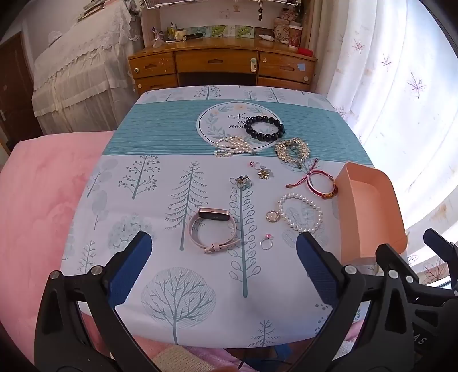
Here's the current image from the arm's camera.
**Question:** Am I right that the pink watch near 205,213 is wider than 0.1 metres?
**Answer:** No

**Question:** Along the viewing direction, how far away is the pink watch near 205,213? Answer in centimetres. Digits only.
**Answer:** 24.8

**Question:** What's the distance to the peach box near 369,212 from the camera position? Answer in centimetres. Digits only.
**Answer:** 24.9

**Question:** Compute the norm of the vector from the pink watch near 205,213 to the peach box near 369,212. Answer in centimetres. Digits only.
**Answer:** 30.7

